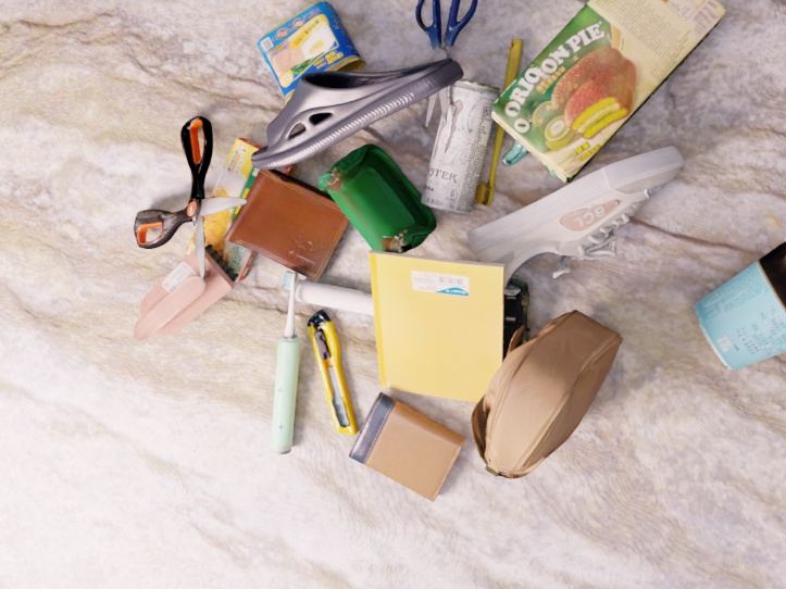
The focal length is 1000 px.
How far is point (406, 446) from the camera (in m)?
1.14
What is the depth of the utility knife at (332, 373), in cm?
117.8
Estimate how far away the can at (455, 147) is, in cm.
110.9
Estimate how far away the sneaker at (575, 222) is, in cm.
106.1
